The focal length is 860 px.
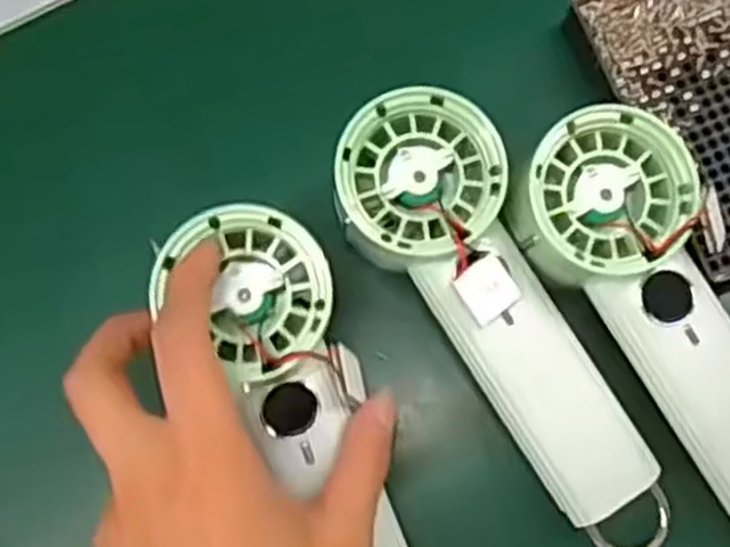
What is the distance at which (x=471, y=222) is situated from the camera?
32.0 cm

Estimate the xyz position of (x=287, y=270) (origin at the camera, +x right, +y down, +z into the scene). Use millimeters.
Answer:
(-29, -1, 323)

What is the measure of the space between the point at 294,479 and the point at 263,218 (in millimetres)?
95

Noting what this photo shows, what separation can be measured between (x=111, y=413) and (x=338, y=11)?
34.9 cm

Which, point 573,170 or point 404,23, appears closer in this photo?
point 573,170

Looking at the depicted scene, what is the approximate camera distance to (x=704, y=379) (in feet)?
1.059

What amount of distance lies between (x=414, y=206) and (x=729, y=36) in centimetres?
16.8

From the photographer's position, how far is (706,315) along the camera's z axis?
326mm

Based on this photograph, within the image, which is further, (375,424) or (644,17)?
(644,17)

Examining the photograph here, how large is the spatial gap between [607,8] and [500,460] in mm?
203

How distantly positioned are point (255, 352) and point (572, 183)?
13.4cm

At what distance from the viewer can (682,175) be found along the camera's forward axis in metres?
0.318

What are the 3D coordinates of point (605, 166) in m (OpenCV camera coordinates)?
(0.092, -0.041, 0.324)

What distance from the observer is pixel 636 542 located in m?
0.330

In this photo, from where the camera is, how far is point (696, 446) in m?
0.331

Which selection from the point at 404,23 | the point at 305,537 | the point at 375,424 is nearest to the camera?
the point at 305,537

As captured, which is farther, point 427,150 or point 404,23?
point 404,23

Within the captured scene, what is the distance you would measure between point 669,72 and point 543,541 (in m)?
0.207

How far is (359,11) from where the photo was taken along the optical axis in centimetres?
55.6

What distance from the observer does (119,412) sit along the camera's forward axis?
286mm

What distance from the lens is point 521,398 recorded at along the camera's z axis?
12.97 inches

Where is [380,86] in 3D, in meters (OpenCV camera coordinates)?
(0.011, -0.125, 0.573)

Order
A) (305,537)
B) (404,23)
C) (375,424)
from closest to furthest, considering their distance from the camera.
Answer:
1. (305,537)
2. (375,424)
3. (404,23)
